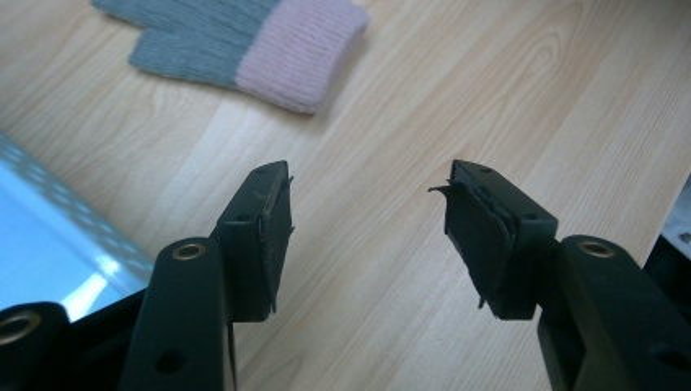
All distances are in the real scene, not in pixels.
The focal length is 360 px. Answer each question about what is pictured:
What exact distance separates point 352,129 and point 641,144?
0.19 meters

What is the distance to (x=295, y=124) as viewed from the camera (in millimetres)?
208

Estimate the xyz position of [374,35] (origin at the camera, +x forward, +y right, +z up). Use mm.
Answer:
(230, 18, 105)

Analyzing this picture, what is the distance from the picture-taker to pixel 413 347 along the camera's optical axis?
7.09 inches

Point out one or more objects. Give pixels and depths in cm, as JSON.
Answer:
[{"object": "light blue plastic basket", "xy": [49, 245], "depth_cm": 17.8}]

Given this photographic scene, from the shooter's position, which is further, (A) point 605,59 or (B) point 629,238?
(A) point 605,59

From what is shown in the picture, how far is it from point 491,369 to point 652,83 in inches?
8.70

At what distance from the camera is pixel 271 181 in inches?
3.87

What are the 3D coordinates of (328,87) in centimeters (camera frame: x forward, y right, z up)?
(21.4, -1.0, 6.6)

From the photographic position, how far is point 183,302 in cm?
6.0

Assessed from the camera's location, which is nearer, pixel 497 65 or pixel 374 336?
pixel 374 336

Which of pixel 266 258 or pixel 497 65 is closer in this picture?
pixel 266 258

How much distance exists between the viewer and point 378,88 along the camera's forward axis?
0.22m

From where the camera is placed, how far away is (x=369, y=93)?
8.56 inches

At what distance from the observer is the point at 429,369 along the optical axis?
17.8cm

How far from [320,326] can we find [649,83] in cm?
26.9

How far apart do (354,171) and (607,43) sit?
0.672 feet

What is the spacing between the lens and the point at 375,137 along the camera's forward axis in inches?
8.25
